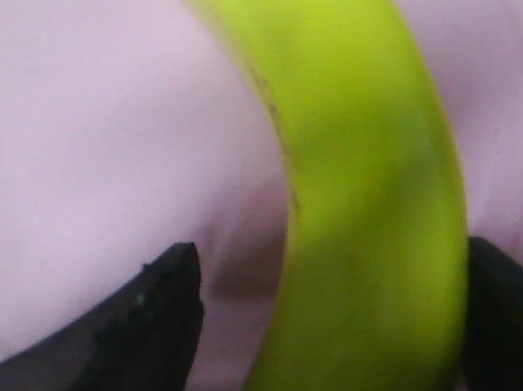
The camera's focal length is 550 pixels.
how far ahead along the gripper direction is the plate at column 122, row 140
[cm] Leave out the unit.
3.7
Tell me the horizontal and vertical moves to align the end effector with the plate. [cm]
left 5.1, up 2.4
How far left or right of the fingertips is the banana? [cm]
right 0.6
